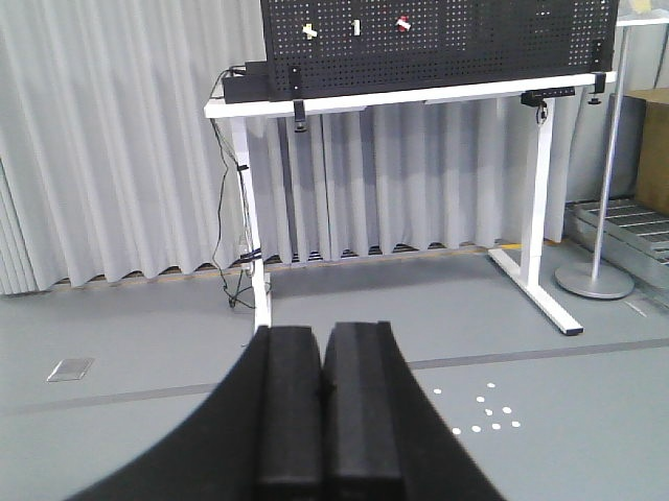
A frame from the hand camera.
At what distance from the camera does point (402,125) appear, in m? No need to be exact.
2.2m
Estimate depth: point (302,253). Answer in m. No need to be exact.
2.3m
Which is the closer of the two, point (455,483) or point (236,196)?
point (455,483)
